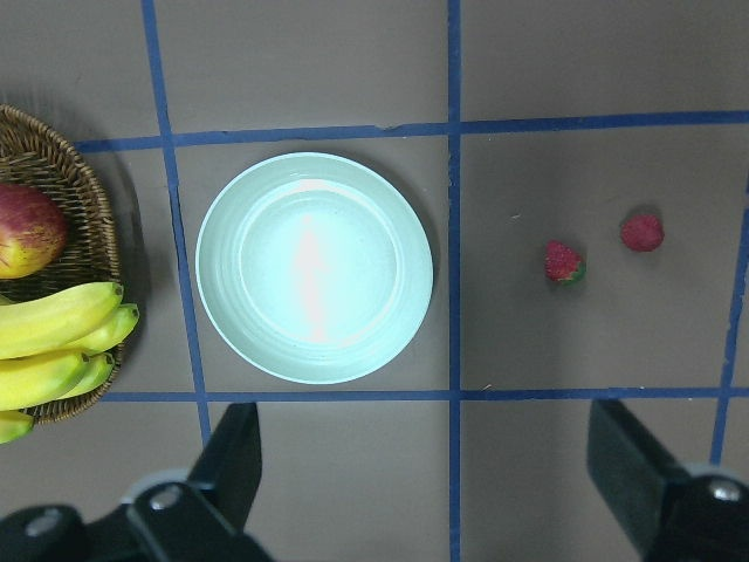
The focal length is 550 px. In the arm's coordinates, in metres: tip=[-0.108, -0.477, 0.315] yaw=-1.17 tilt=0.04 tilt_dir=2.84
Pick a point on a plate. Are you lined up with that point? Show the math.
Plate: pixel (313, 256)
Where the gripper would land: (416, 240)
Offset right in the image ≈ -0.088 m
Offset up in the image ≈ -0.016 m
Image right, in the arm's axes = (cos(yaw), sin(yaw)) = (cos(-1.17), sin(-1.17)) = (0.390, -0.921)
Image up, in the arm's axes = (-sin(yaw), cos(yaw)) = (0.921, 0.390)
Move = offset right × image right + offset up × image up = -0.088 × (0.390, -0.921) + (-0.016) × (0.921, 0.390) = (-0.049, 0.075) m
Goal = tip + move = (-0.108, -0.477) + (-0.049, 0.075) = (-0.157, -0.402) m
Length of the move = √((-0.049)² + 0.075²) = 0.090 m
Lined up (within 0.02 m)? 0.090 ≥ 0.02, so no
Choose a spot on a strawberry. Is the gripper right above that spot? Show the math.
Strawberry: pixel (565, 264)
Where the gripper would land: (416, 240)
Offset right in the image ≈ 0.118 m
Offset up in the image ≈ -0.019 m
Image right, in the arm's axes = (cos(yaw), sin(yaw)) = (cos(-1.17), sin(-1.17)) = (0.390, -0.921)
Image up, in the arm's axes = (-sin(yaw), cos(yaw)) = (0.921, 0.390)
Move = offset right × image right + offset up × image up = 0.118 × (0.390, -0.921) + (-0.019) × (0.921, 0.390) = (0.029, -0.116) m
Goal = tip + move = (-0.108, -0.477) + (0.029, -0.116) = (-0.079, -0.593) m
Length of the move = √(0.029² + (-0.116)²) = 0.120 m
Lined up (within 0.02 m)? 0.120 ≥ 0.02, so no
